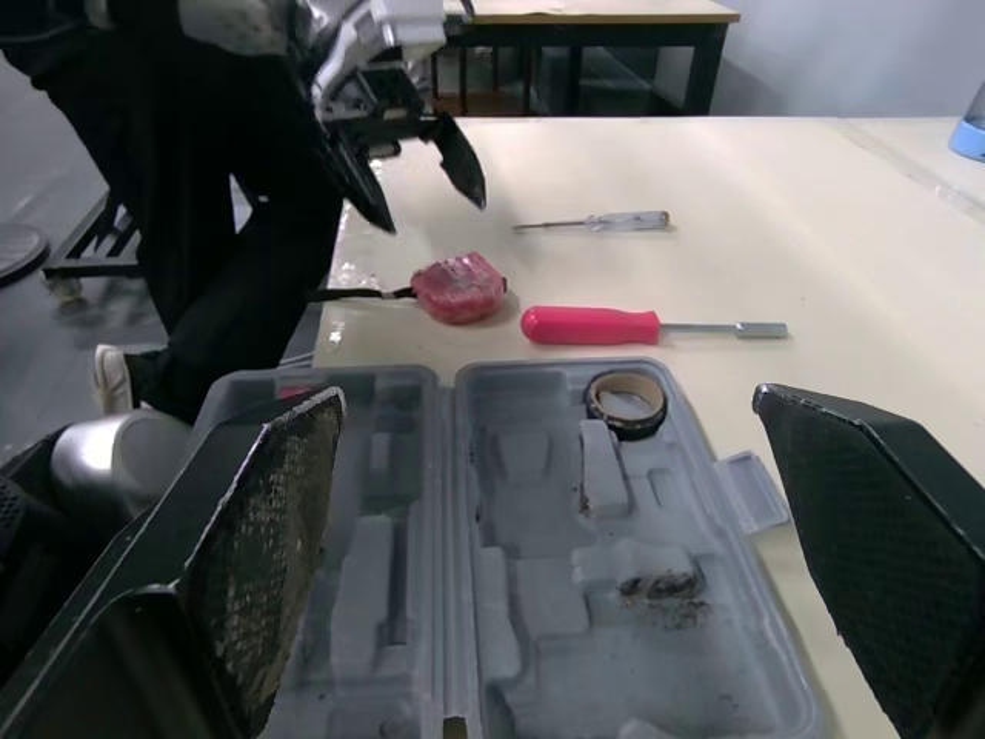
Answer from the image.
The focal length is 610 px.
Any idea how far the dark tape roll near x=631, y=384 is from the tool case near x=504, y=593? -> My estimate is 14.8 cm.
